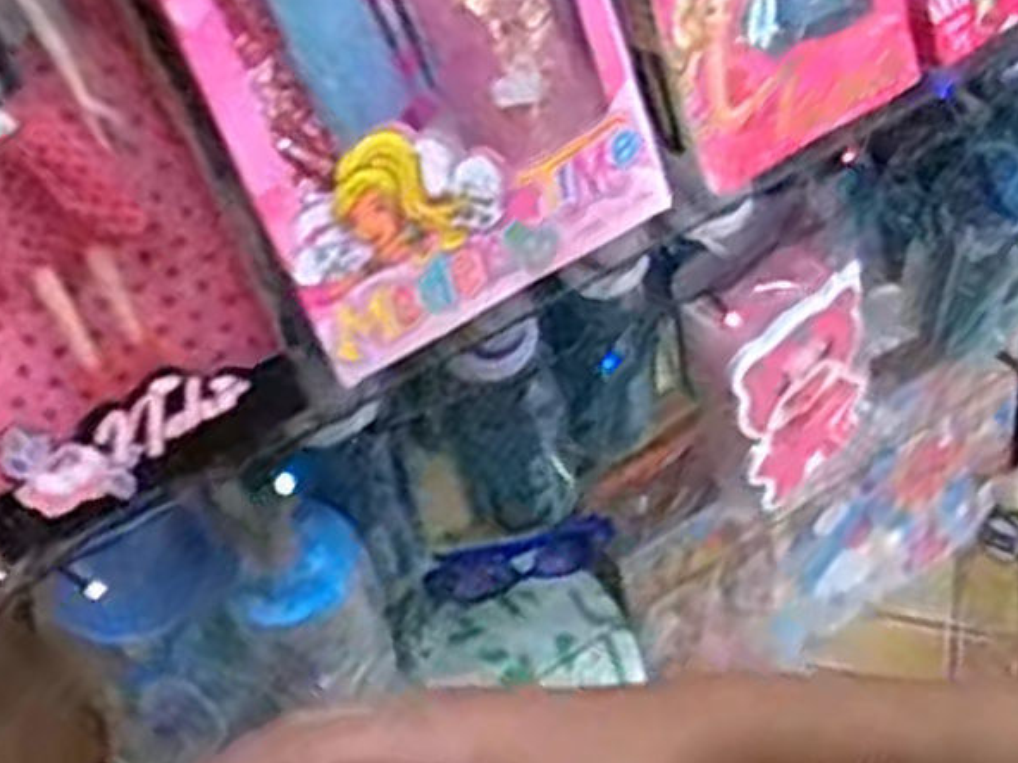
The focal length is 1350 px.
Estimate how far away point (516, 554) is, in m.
0.95
